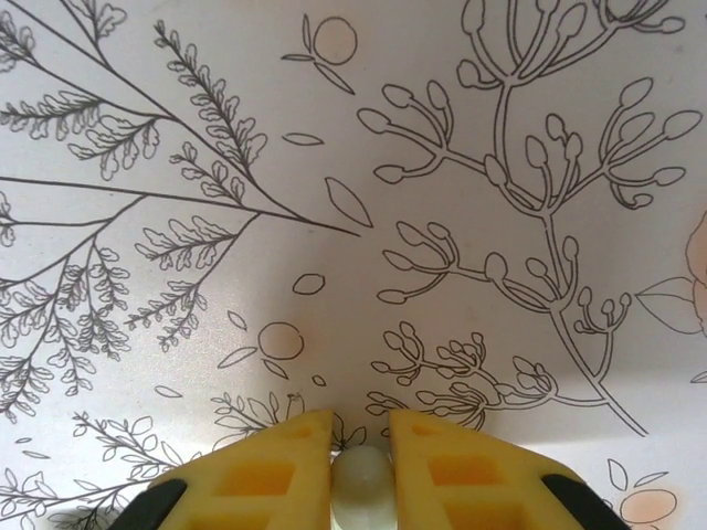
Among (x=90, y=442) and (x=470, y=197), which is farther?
(x=90, y=442)

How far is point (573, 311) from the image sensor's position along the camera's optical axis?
3.25 inches

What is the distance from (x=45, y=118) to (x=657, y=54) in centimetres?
10.0

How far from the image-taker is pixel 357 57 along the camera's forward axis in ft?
0.222

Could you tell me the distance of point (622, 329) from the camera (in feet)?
0.275

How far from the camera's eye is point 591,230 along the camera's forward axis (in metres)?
0.077

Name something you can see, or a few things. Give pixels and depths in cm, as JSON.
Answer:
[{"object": "flowered cloth", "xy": [464, 166], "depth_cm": 7.3}, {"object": "tiny pale glossy plastic earbud", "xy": [359, 477], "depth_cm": 8.5}]

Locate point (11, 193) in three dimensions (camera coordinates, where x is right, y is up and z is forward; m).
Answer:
(-0.062, 0.013, 0.076)

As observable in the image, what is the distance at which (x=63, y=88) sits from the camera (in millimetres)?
70

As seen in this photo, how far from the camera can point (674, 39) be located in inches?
2.60

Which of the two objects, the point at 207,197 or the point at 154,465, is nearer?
the point at 207,197

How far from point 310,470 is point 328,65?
0.208ft

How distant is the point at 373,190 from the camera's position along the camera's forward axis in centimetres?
7.5

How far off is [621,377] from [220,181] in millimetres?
87

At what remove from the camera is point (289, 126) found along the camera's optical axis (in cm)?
7.2

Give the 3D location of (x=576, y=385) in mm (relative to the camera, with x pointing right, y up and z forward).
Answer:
(45, -25, 88)

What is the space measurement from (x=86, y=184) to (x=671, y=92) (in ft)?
0.326
